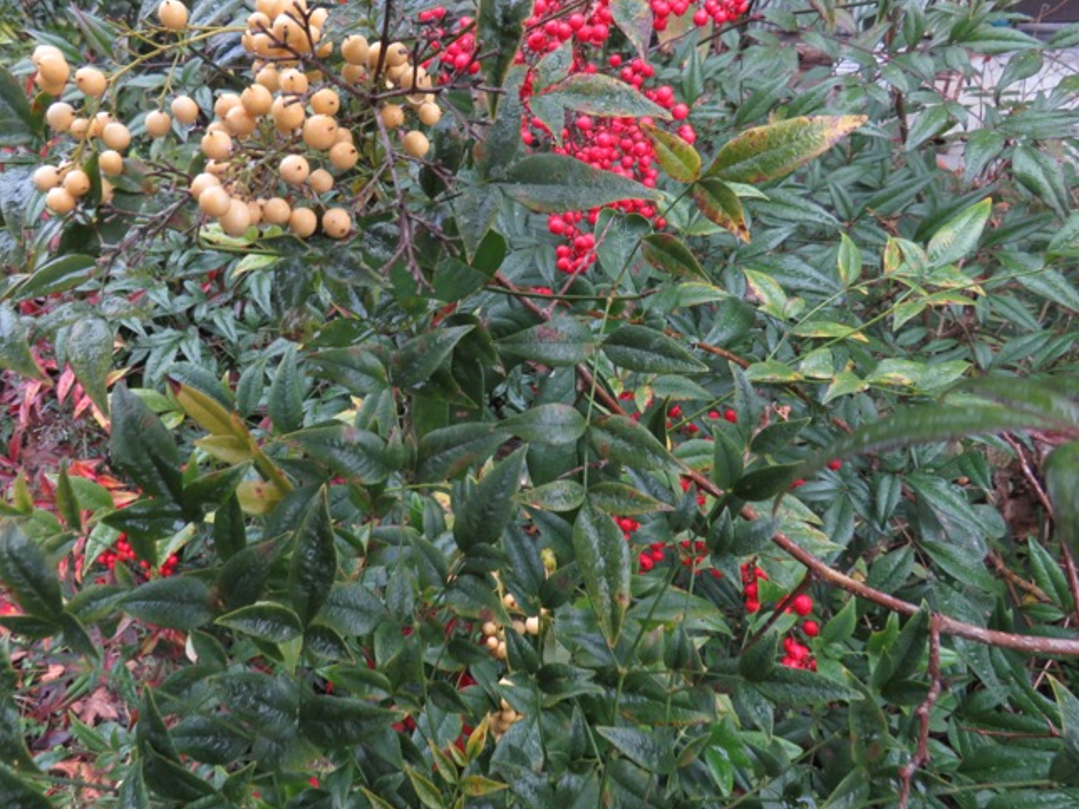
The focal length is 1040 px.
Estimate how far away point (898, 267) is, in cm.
56.2
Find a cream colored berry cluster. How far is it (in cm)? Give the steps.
Location: (260, 123)
Edges: (36, 173), (438, 106)
Size in the image = sqrt((438 - 36)^2 + (173 - 106)^2) = 408 px
Actual size ≈ 14.8 cm
Distance = focal length * actual size / size in the image = 1040 * 14.8 / 408 = 37.7 cm
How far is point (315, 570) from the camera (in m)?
0.33
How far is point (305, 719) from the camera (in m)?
0.34
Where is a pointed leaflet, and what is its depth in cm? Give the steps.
Location: (779, 148)
Edges: (707, 173), (865, 118)
Size in the image = sqrt((865 - 707)^2 + (173 - 118)^2) = 167 px
Actual size ≈ 6.0 cm
Distance = focal length * actual size / size in the image = 1040 * 6.0 / 167 = 37.4 cm
